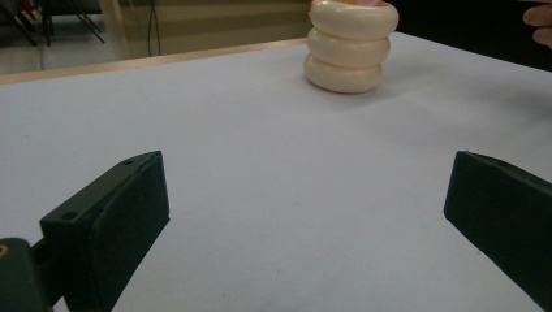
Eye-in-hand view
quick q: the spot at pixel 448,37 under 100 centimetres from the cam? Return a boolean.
True
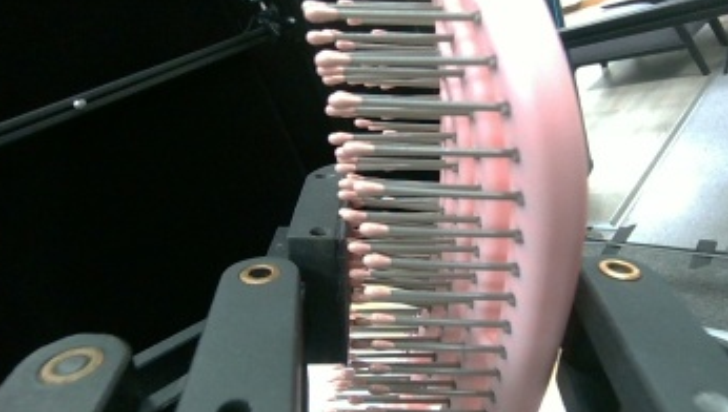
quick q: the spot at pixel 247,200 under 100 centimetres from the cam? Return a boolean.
False
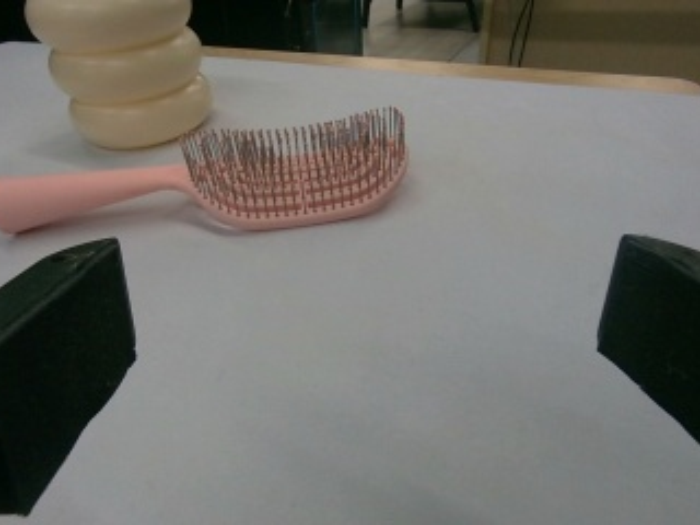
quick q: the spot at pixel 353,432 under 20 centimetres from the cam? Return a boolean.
True
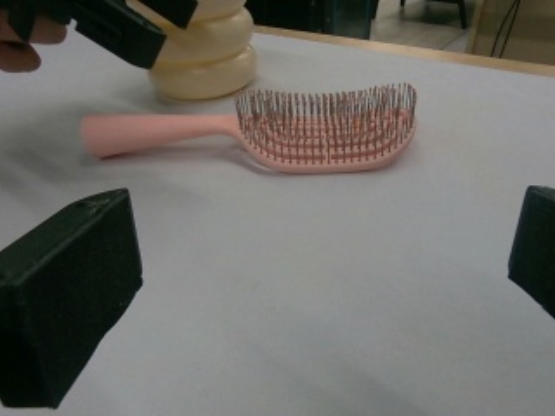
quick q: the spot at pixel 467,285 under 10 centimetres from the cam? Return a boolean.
False
